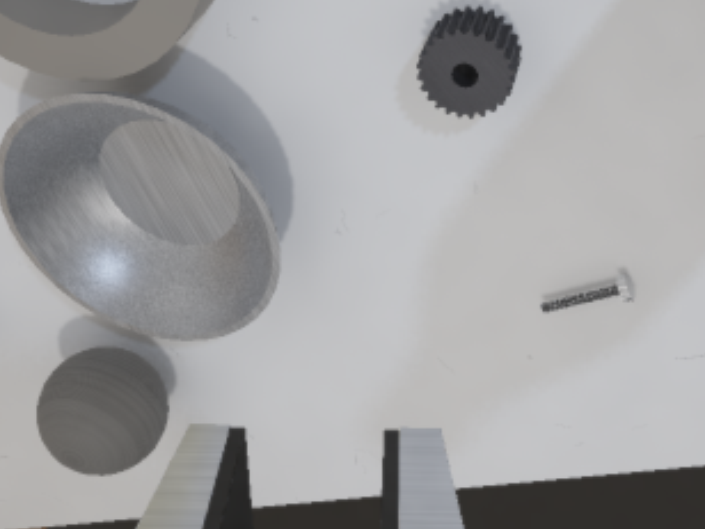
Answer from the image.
Verify: the ball at (101, 411) has smaller depth from the camera than the gear at (477, 46).
A) No
B) Yes
A
Given the spot at (264, 95) and the spot at (99, 234), return the one farther from the camera.
A) the spot at (264, 95)
B) the spot at (99, 234)
B
Compared with the bolt at (619, 289), is the spot at (374, 397) farther from the camera?
A) Yes
B) No
A
What is the true 3D distance from the bowl at (140, 214) to the gear at (477, 46)?
A) 9.0 cm
B) 27.6 cm
C) 48.4 cm
D) 15.7 cm
D
